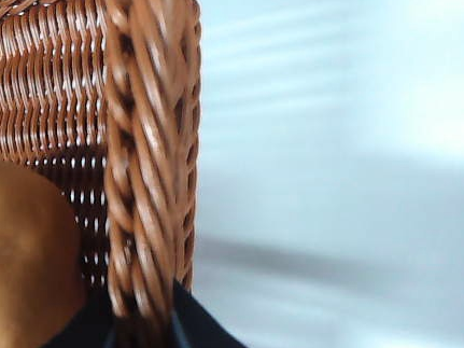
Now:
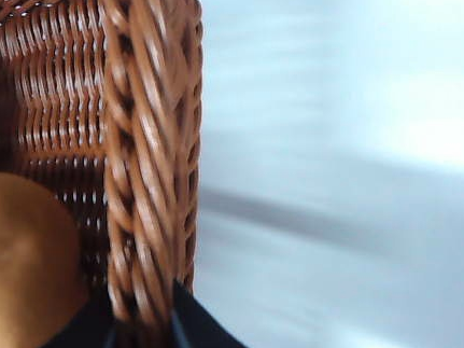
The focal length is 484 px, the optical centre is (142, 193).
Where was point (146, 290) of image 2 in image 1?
moved
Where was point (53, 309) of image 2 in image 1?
moved
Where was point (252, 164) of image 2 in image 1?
hidden
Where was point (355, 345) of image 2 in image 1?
out of view
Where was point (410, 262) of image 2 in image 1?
[275, 323]
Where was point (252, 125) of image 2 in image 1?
hidden
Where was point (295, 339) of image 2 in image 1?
out of view
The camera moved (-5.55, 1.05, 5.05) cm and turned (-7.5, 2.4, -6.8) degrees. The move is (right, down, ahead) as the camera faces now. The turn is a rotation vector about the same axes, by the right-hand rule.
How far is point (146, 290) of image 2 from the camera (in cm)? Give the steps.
Same point in image 1: it moved, so can't triangulate
Estimated depth ≈ 10.5 cm
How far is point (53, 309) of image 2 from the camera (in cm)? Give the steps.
Same point in image 1: it moved, so can't triangulate
Estimated depth ≈ 14.8 cm
